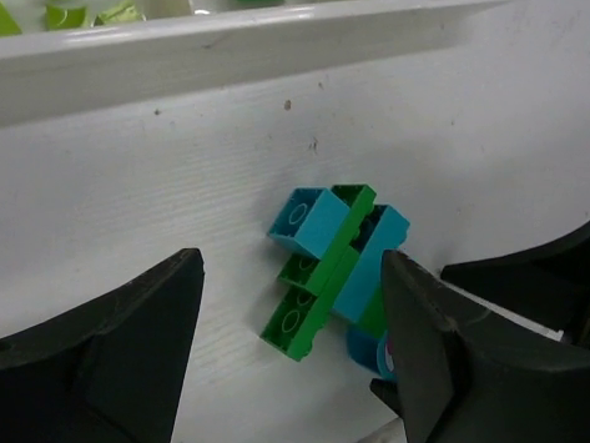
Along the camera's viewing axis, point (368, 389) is 30.1 centimetres out.
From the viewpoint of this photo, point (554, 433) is 5.1 centimetres away.
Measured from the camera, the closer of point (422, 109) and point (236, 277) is point (236, 277).
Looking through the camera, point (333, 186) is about 27.5 centimetres away.
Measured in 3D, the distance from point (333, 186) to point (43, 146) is 14.5 centimetres.
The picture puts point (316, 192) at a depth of 25.3 centimetres.
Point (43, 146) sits 21.4 centimetres from the camera.
